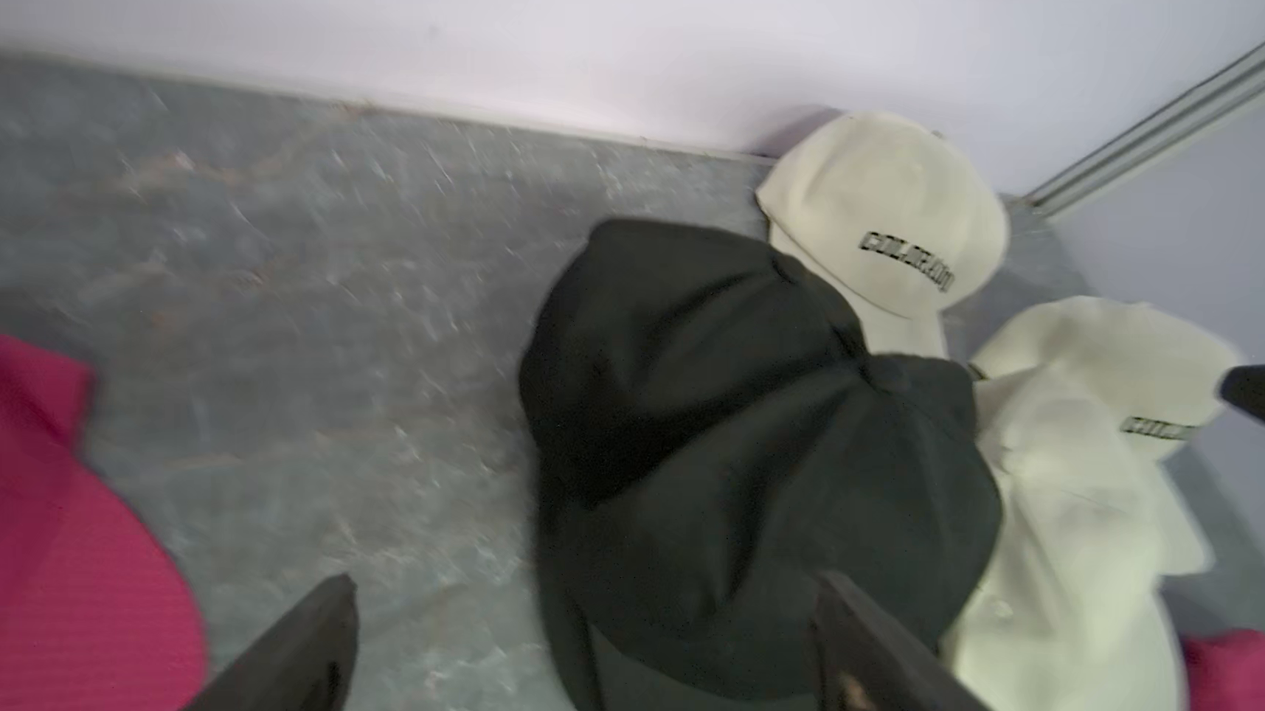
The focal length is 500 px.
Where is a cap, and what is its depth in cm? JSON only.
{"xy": [882, 206], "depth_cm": 37.7}
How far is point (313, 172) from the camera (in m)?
0.30
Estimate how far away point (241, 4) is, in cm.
30.8
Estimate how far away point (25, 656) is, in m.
0.17
